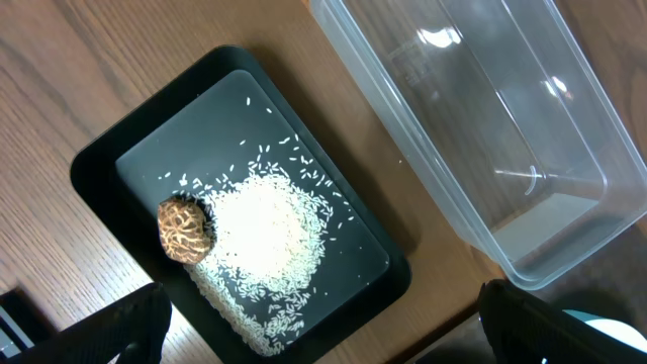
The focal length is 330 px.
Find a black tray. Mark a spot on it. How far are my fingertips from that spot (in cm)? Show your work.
Where the fingertips would meet: at (322, 298), depth: about 9.5 cm
Black tray: at (122, 165), depth: about 31.2 cm
Forward = object depth - fingertip depth = 31.2 - 9.5 = 21.7 cm
Right of the fingertips: about -19.4 cm
Down from the fingertips: about -5.0 cm
Straight-line distance = sqrt(forward^2 + right^2 + down^2) = sqrt(21.7^2 + (-19.4)^2 + (-5.0)^2) = 29.5 cm
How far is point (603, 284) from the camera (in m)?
0.353
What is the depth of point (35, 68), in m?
0.302
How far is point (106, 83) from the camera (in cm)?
30.7
